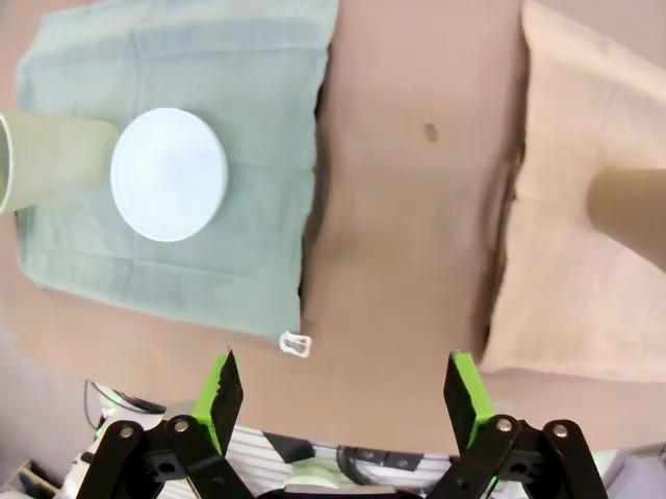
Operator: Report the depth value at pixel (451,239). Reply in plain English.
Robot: Measured from the camera, pixel (451,239) is 33.6 cm away.
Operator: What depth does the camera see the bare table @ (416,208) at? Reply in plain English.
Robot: The depth of the bare table @ (416,208) is 33.2 cm.
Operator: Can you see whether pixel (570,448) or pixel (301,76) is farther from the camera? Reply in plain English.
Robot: When pixel (570,448) and pixel (301,76) are compared by camera distance, the farther is pixel (301,76).
